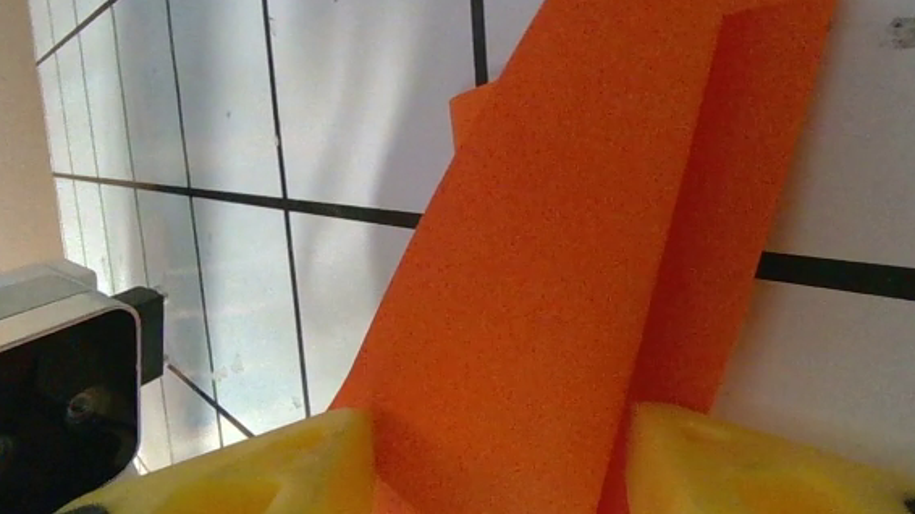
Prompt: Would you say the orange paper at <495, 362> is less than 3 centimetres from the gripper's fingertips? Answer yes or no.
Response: yes

